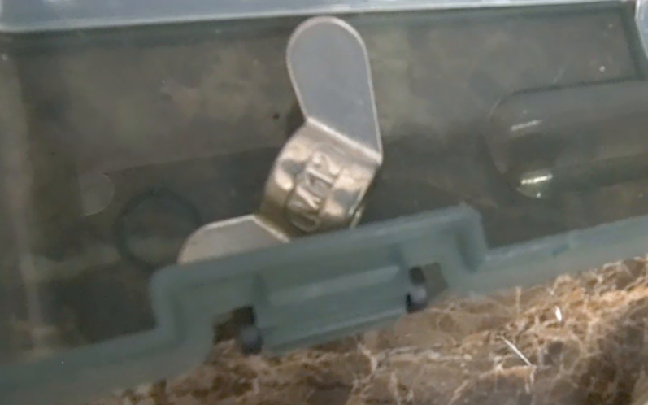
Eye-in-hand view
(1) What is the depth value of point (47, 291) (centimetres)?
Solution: Approx. 11.2 centimetres
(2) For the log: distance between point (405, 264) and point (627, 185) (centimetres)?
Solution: Approx. 8.7 centimetres
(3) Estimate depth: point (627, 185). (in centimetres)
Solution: Approx. 12.4 centimetres
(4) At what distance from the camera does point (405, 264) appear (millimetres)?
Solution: Approx. 67 millimetres
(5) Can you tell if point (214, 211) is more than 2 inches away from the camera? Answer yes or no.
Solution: Yes
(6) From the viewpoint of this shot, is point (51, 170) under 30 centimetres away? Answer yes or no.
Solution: Yes
